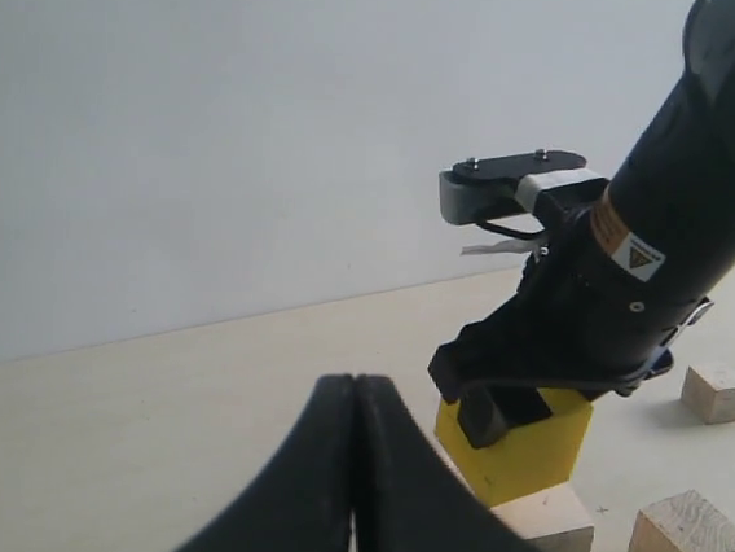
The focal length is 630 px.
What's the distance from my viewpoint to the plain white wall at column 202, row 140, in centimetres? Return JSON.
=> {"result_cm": 65.6}
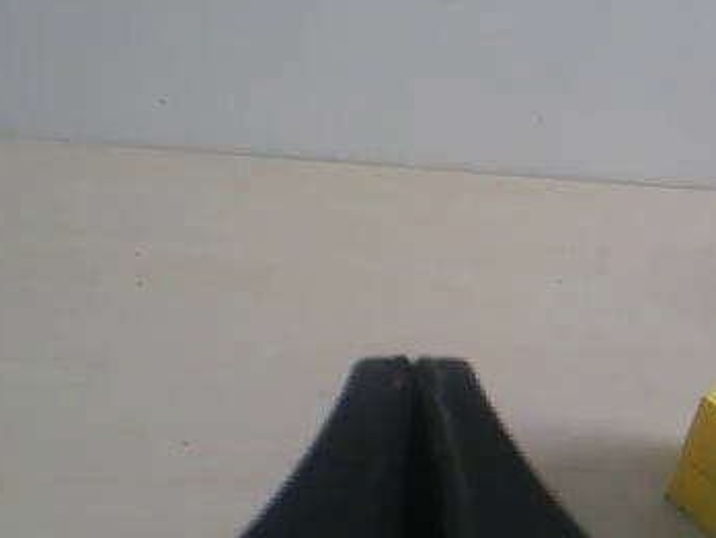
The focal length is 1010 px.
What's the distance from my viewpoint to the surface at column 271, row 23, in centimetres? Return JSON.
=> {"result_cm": 62.1}
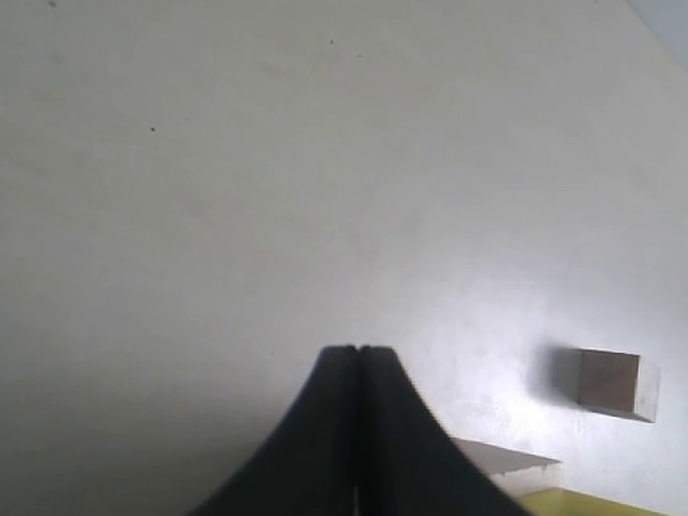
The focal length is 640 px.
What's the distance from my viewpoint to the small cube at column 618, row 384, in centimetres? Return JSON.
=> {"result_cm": 44.0}
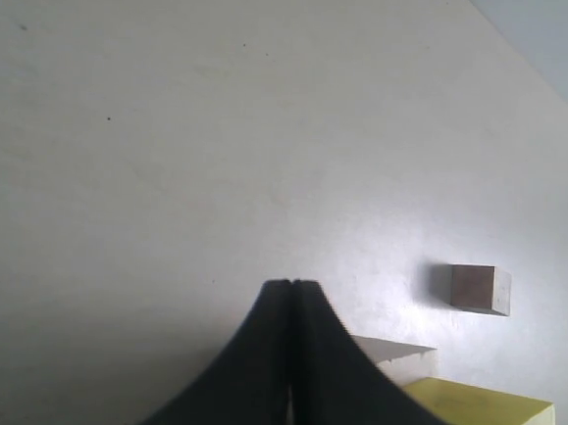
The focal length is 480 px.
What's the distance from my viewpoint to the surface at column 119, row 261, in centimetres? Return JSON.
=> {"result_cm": 22.2}
